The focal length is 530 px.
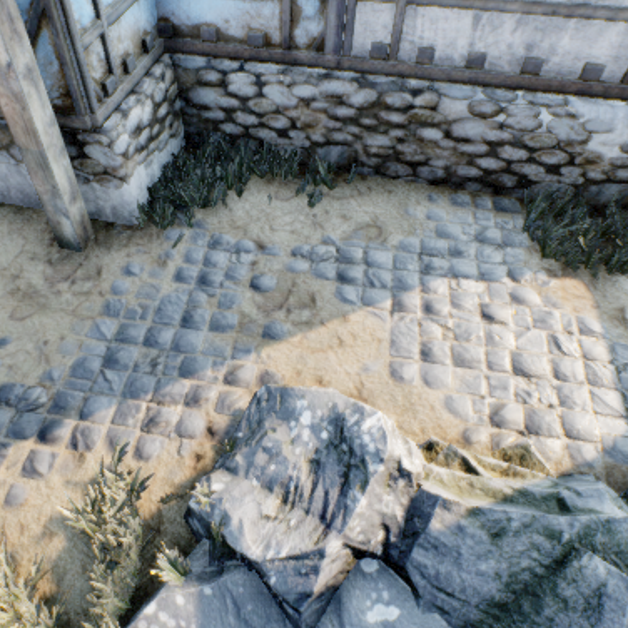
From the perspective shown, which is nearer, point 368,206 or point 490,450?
point 490,450

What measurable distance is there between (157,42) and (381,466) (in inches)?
185

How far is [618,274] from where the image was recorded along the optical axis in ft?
16.9

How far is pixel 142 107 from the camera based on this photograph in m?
4.96

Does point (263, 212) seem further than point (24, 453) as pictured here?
Yes

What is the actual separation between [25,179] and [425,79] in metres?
3.97

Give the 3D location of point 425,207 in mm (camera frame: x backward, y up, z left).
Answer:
(-5640, 1060, -1082)

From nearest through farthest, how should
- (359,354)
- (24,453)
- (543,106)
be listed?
(24,453) < (359,354) < (543,106)

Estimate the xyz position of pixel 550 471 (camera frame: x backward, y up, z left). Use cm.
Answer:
(-353, -100, -146)

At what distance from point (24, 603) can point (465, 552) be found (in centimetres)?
250

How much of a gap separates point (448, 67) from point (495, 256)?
177 centimetres

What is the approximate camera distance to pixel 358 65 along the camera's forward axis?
5277mm

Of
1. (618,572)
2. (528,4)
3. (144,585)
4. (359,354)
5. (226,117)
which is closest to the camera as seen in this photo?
(618,572)

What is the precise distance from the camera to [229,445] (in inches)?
137

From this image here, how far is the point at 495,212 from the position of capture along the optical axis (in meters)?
5.64

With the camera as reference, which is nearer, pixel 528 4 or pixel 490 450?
pixel 490 450

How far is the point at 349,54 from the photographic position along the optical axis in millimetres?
5227

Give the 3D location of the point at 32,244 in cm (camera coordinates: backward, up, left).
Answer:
(-499, 68, 278)

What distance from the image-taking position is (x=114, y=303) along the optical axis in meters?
4.56

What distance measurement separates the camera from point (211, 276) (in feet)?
15.9

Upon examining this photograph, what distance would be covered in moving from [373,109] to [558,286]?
2380mm

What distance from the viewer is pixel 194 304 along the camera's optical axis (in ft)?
15.1

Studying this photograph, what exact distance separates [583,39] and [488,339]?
104 inches
